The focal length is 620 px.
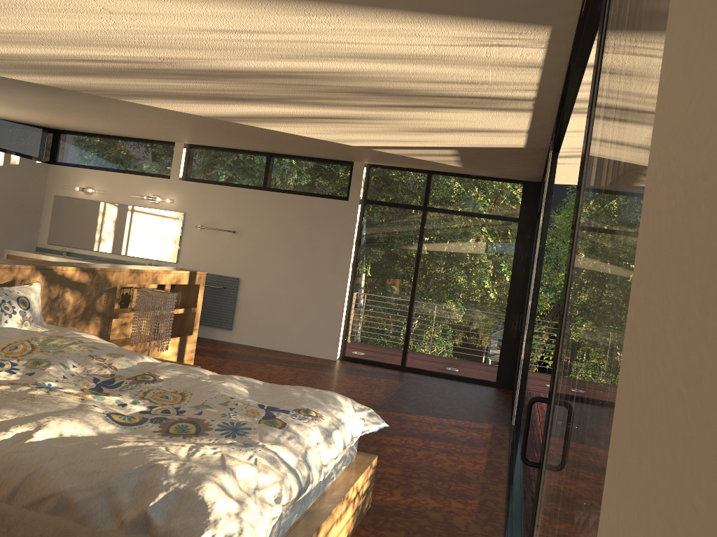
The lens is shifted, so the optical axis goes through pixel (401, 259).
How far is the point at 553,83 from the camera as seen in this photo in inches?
146

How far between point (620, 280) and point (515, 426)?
16.4 ft

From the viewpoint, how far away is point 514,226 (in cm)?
739

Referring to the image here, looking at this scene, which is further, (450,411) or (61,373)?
(450,411)

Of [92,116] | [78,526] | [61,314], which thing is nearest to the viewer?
[78,526]

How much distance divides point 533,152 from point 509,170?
3.02 ft

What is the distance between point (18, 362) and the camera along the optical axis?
2620mm

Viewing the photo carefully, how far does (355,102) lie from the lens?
4.04m

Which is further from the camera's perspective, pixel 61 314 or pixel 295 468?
pixel 61 314

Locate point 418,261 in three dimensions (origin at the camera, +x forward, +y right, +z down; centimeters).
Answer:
(758, 20, 3)

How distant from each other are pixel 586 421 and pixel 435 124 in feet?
13.1

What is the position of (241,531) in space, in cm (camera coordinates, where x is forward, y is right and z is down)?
(165, -43, 72)

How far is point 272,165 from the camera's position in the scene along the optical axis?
26.2ft

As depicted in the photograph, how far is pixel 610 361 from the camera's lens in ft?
2.31

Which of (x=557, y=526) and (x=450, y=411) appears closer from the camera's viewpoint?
(x=557, y=526)

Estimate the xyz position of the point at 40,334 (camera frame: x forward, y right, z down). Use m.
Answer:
(2.93, -1.71, 0.36)

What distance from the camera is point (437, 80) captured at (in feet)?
11.9

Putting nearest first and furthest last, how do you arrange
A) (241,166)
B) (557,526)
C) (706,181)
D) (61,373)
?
(706,181) → (557,526) → (61,373) → (241,166)

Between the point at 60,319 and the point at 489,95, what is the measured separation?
3.01 meters

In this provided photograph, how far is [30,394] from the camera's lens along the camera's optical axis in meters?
2.18

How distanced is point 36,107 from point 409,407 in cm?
416

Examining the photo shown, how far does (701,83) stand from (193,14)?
2.77 meters

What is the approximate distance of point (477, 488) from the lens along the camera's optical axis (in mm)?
3733
